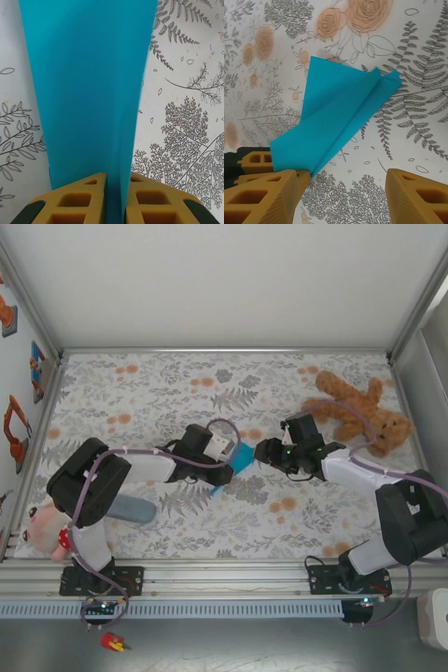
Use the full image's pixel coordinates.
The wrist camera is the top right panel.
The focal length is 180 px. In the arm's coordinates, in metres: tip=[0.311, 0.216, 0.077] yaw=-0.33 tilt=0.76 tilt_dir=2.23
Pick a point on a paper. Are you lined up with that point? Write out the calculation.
Paper: at (335, 116)
Going straight down, the gripper lands at: (391, 151)
Error right in the image ≈ -0.038 m
Error up in the image ≈ 0.026 m
Image right, in the arm's axes = (cos(yaw), sin(yaw)) = (cos(-0.33), sin(-0.33)) = (0.946, -0.324)
Image up, in the arm's axes = (-sin(yaw), cos(yaw)) = (0.324, 0.946)
Move = error right * image right + error up * image up = -0.038 * (0.946, -0.324) + 0.026 * (0.324, 0.946) = (-0.028, 0.037) m
Goal = tip + move = (0.311, 0.216) + (-0.028, 0.037) = (0.283, 0.253) m
Length of the move = sqrt((-0.028)^2 + 0.037^2) = 0.046 m
Lined up (within 0.02 m)? 0.046 >= 0.02, so no
